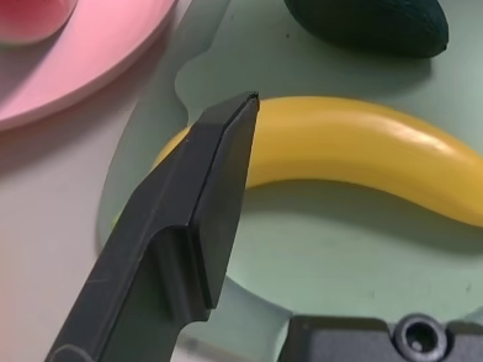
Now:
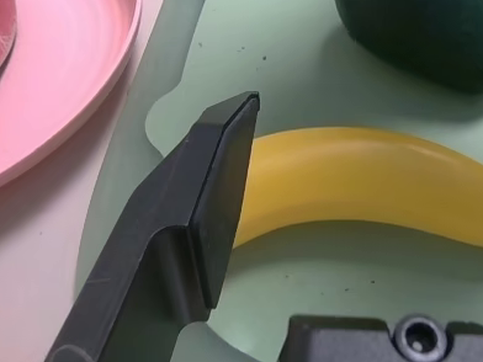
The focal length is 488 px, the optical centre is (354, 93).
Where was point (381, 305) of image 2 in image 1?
[361, 261]
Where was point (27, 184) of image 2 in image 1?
[68, 119]
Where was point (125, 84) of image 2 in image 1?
[162, 45]
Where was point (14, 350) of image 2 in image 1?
[41, 253]
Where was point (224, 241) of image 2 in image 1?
on the gripper
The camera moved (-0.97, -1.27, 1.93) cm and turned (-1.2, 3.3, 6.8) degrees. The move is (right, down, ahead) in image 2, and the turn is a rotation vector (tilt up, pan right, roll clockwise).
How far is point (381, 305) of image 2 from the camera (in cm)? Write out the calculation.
In image 1: (361, 261)
Lens distortion: small
With the camera's turn undone = (361, 261) rotated by (1.2, -3.3, -6.8) degrees = (352, 249)
Disparity in y = 249 - 305 = -56 px
Pixels from centre = 249 - 93 = 156 px
Depth = (focal length * move down - pixels from centre * move ahead) / disparity = (488 * (-1.27) - 156 * 1.93) / (-56) = (-619.76 - 301.08) / (-56) = -920.84 / (-56) = 16.4 cm
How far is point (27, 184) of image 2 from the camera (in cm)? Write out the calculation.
In image 1: (68, 119)
Lens distortion: small
With the camera's turn undone = (68, 119) rotated by (1.2, -3.3, -6.8) degrees = (34, 146)
Disparity in y = 146 - 184 = -38 px
Pixels from centre = 146 - 93 = 53 px
Depth = (focal length * move down - pixels from centre * move ahead) / disparity = (488 * (-1.27) - 53 * 1.93) / (-38) = (-619.76 - 102.29) / (-38) = -722.05 / (-38) = 19.0 cm
